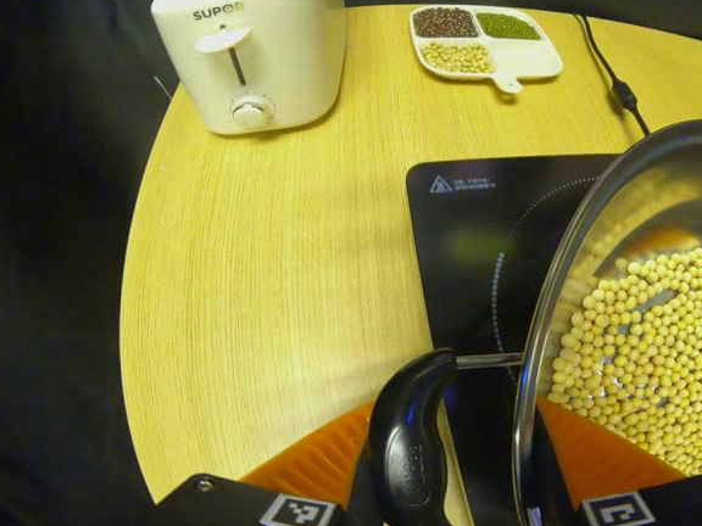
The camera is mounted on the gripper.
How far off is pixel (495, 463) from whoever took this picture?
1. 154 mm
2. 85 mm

1. 154 mm

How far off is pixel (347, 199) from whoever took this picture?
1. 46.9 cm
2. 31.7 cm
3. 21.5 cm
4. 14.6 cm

3. 21.5 cm

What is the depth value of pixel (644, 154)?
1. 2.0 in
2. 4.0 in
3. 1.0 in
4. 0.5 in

2. 4.0 in

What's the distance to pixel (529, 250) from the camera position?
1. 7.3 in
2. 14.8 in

1. 7.3 in

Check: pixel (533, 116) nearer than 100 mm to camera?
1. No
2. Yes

1. No

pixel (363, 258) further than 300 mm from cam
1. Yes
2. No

2. No

